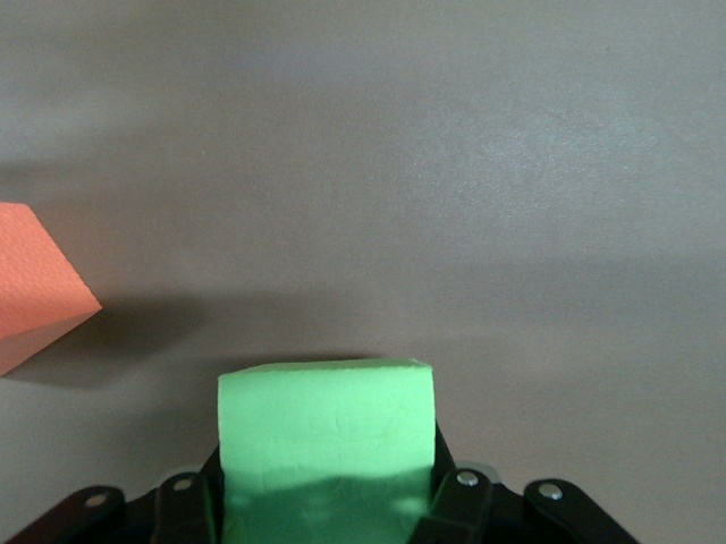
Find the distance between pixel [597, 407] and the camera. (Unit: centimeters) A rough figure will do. Looks like 21 cm.
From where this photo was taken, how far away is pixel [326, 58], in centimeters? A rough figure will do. Pixel [326, 58] sits about 20 cm away.
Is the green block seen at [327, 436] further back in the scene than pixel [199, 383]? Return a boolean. False
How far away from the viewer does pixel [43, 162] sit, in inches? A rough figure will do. The depth is 8 in.
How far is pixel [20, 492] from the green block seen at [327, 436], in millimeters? roughly 195 mm
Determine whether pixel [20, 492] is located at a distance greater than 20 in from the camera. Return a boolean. False
